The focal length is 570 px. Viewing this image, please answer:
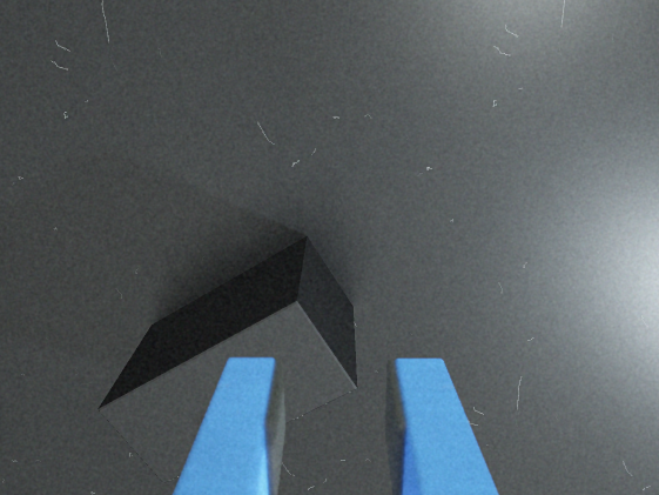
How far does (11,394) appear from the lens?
1.204 ft

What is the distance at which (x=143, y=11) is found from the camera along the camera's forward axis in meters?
0.283

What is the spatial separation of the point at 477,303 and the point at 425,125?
0.365ft

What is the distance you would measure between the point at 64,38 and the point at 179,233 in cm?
11.6

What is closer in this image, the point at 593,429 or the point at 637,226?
the point at 637,226

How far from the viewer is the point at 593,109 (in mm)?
297

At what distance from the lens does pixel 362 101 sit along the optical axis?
0.297 m

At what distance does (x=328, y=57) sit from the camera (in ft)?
0.950

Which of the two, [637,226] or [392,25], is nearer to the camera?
[392,25]

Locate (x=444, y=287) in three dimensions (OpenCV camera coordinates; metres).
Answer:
(0.068, 0.024, 0.335)

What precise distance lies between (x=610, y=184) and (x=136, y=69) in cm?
26.0

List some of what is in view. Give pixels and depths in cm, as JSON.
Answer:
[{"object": "box", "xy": [235, 323], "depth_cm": 26.3}]

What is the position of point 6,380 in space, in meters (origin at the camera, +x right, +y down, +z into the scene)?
(-0.210, 0.086, 0.363)

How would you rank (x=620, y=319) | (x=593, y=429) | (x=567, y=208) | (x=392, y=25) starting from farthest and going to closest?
(x=593, y=429)
(x=620, y=319)
(x=567, y=208)
(x=392, y=25)

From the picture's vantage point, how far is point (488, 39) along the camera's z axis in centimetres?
28.6

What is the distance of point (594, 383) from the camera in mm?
356

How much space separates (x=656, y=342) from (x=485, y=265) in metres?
0.118

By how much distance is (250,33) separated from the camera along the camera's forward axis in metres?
0.286
